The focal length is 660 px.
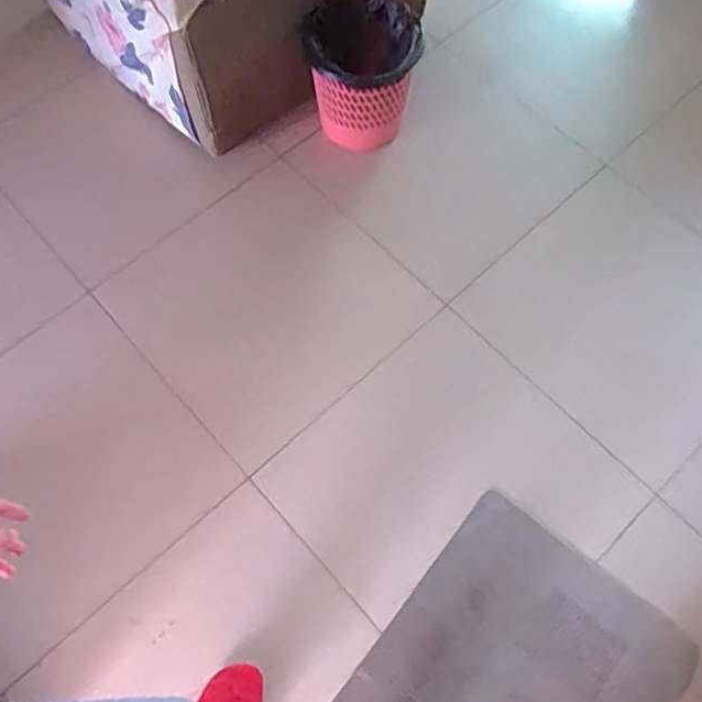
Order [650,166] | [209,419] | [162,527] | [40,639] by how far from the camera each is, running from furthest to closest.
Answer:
[650,166]
[209,419]
[162,527]
[40,639]

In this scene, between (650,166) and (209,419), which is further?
(650,166)

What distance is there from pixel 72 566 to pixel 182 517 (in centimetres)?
23.8

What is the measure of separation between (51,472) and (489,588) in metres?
1.02

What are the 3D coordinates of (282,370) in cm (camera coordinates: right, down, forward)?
(-16.9, 4.7, 160.7)

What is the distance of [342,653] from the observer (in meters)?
1.29

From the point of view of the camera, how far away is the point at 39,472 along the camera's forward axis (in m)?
1.53

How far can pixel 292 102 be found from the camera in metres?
1.75

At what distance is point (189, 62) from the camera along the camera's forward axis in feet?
4.64

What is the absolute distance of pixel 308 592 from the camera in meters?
1.35

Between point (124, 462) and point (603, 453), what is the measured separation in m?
1.07

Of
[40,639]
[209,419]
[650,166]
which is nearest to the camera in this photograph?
[40,639]

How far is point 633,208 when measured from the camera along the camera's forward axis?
1.71 m

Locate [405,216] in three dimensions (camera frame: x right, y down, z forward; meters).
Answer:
(0.158, -0.391, 1.898)

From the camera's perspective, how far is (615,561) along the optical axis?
137.7cm

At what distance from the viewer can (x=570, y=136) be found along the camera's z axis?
1775 mm

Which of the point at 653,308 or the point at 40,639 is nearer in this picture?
the point at 40,639

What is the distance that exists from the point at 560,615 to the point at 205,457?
832 millimetres

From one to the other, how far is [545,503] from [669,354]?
526mm

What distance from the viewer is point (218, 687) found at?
1259 mm

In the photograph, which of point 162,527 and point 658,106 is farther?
point 658,106

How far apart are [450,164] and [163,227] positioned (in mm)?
813

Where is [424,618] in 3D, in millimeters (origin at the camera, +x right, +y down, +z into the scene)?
(147, 539, 1338)
